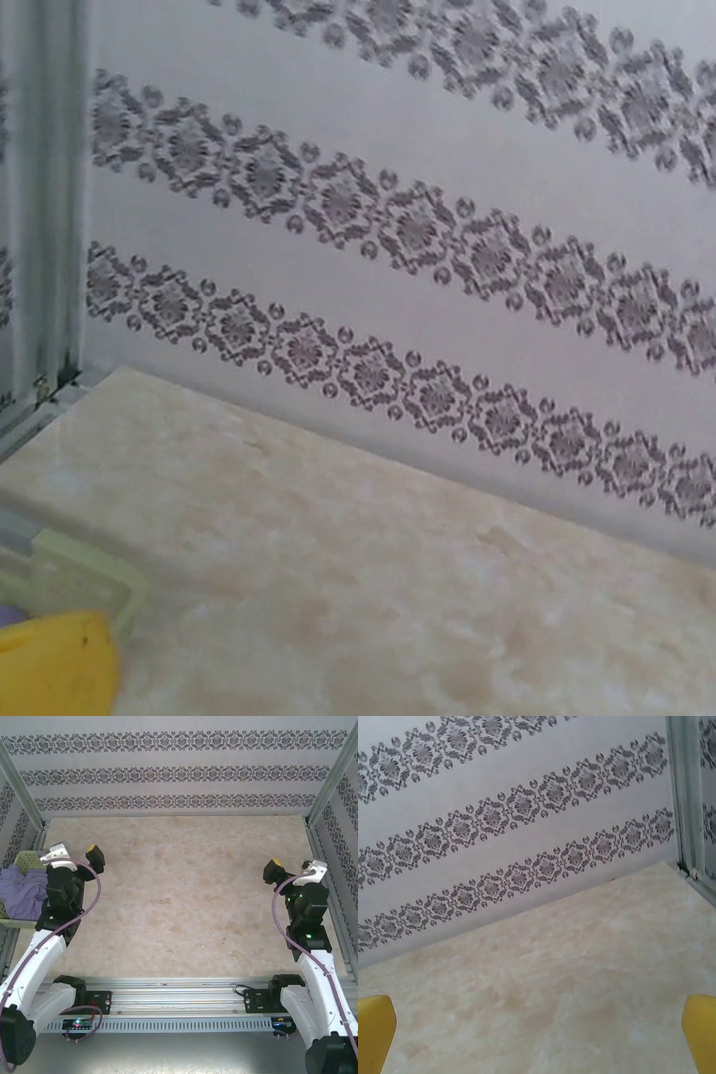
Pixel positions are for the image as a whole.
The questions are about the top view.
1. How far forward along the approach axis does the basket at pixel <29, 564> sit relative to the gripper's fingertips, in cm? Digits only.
19.5
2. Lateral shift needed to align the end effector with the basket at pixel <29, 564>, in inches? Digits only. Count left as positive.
8.3
